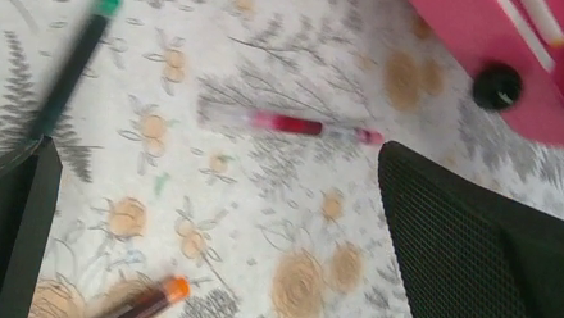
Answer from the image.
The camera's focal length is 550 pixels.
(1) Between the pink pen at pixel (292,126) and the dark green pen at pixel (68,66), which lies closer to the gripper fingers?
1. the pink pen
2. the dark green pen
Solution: 2
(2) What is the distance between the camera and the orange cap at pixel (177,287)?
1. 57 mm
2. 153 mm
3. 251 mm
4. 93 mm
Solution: 3
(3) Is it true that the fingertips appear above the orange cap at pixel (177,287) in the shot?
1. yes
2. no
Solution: 1
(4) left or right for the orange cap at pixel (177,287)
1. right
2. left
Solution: 2
